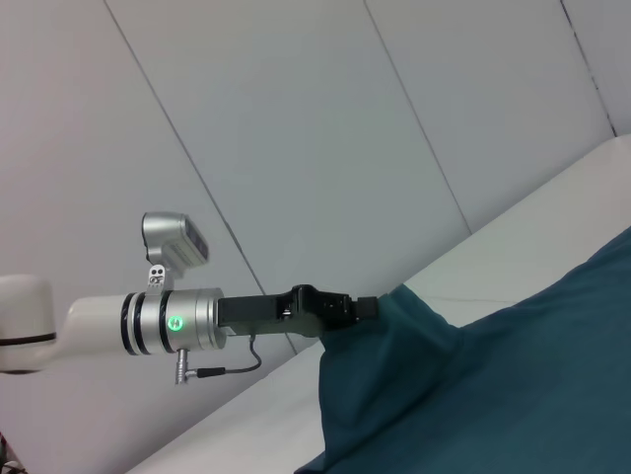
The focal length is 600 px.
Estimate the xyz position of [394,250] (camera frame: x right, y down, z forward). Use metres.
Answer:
(0.127, 0.019, 1.032)

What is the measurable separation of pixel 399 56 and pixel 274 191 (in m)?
0.324

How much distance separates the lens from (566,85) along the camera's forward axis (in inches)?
45.31

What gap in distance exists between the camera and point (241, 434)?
74.5cm

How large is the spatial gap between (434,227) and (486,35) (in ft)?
1.185

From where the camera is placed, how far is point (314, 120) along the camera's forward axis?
976mm

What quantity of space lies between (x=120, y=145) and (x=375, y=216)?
421mm

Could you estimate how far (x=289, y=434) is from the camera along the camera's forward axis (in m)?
0.678

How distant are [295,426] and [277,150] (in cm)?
44.6

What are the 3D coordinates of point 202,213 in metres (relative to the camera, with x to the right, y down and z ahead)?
(-0.181, -0.039, 0.911)

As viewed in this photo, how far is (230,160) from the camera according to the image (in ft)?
3.042

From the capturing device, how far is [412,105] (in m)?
1.040

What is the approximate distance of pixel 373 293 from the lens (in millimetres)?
1014

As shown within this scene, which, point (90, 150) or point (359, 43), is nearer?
point (90, 150)

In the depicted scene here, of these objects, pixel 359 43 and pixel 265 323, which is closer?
pixel 265 323

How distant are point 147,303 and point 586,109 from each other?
96.4 cm

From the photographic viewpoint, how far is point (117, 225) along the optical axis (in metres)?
0.866

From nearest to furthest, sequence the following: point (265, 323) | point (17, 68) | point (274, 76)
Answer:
point (265, 323), point (17, 68), point (274, 76)

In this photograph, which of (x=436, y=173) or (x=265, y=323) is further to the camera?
(x=436, y=173)

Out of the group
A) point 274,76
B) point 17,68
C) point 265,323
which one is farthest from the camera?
point 274,76

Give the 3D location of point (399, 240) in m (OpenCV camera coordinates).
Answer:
(0.136, 0.002, 1.036)

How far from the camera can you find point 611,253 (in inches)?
26.96

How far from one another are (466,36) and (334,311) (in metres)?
0.718
